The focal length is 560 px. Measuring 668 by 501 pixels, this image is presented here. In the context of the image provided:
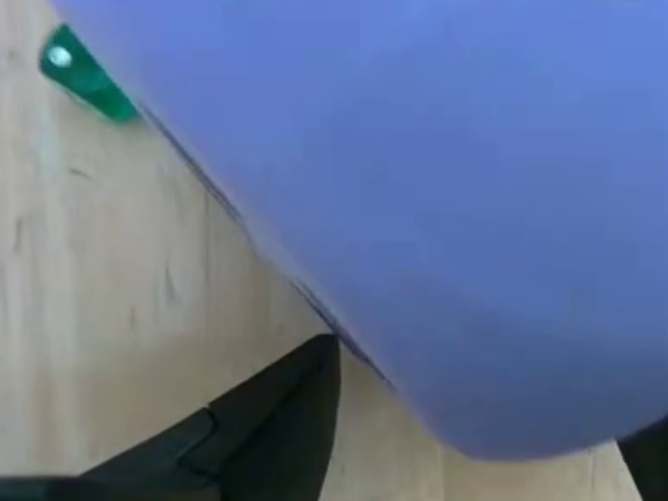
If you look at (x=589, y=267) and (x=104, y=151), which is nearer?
(x=589, y=267)

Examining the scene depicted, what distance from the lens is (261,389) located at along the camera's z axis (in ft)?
0.267

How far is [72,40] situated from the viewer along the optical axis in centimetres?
10.3

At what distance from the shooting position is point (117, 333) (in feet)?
0.367

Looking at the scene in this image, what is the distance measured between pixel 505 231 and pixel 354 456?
0.256 ft

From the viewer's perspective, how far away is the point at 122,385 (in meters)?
0.111

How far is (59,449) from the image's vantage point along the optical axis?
0.109 m

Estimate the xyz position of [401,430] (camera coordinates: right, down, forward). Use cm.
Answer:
(1.4, 3.7, 11.4)

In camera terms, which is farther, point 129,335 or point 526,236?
point 129,335

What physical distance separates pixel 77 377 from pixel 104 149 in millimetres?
43

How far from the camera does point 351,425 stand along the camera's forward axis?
0.113 m

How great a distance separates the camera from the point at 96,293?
0.368 feet

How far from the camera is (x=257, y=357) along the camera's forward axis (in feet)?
0.371

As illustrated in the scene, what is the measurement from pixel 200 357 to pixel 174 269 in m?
0.018

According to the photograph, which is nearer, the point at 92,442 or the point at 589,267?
the point at 589,267

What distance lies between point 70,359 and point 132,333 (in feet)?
0.038

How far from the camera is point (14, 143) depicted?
0.372 feet

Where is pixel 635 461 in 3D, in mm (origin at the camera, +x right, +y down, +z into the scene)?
(50, 35, 86)

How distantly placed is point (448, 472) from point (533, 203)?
0.273ft

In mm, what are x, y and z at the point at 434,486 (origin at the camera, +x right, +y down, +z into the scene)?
(21, 49, 114)
